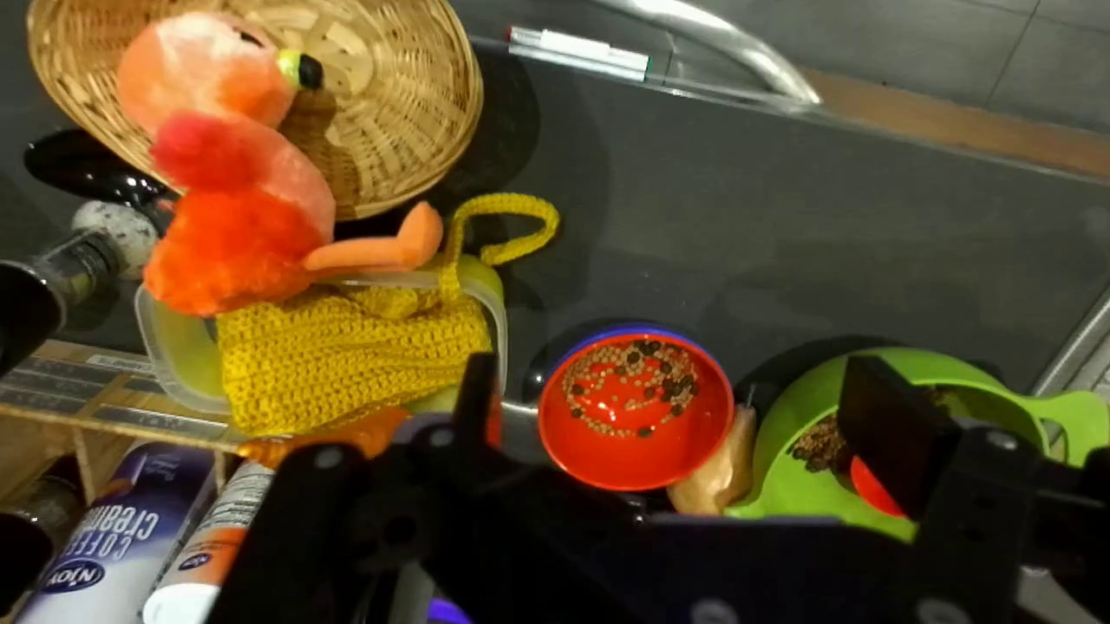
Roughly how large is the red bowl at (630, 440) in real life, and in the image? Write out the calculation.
Physical size: about 13.9 cm
Edge pixels: (538, 411), (733, 411)
Size in the image = 733 - 538 = 195 px
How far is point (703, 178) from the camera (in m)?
0.423
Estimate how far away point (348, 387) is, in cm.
42.1
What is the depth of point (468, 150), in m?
0.428
